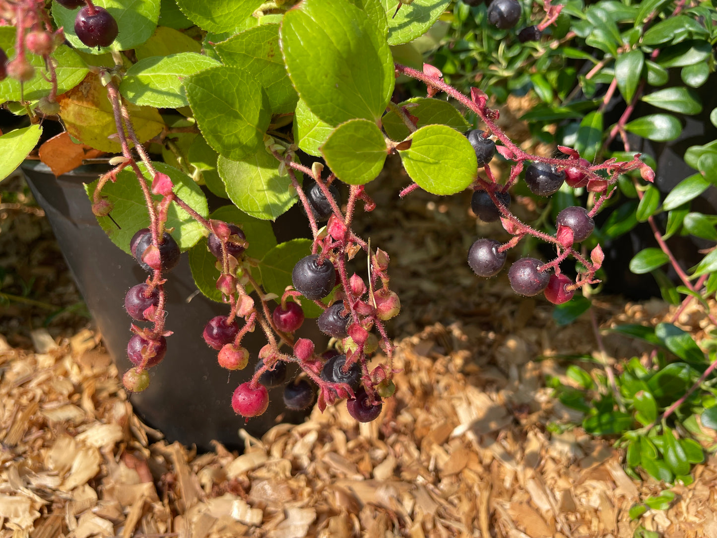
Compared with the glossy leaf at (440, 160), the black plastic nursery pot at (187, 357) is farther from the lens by 83 millimeters.
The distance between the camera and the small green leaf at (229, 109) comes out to 151 millimeters.
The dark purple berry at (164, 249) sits 152 millimeters from the camera.
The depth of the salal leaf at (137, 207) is 172 millimeters.
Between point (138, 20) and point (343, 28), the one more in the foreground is point (343, 28).
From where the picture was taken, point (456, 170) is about 140 millimeters away.
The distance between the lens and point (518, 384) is 278 millimeters.
